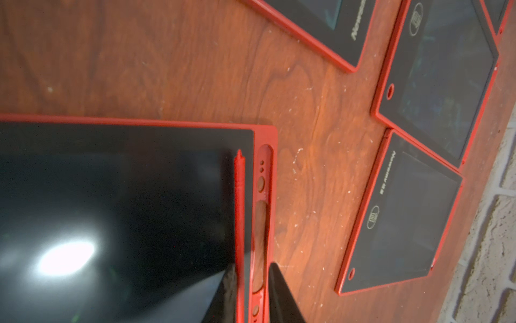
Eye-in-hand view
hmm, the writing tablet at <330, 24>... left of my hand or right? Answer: Right
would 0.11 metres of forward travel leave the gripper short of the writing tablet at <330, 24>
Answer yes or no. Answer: No
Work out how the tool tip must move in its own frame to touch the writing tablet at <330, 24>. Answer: 0.041 metres right, 0.108 metres up, 0.055 metres forward
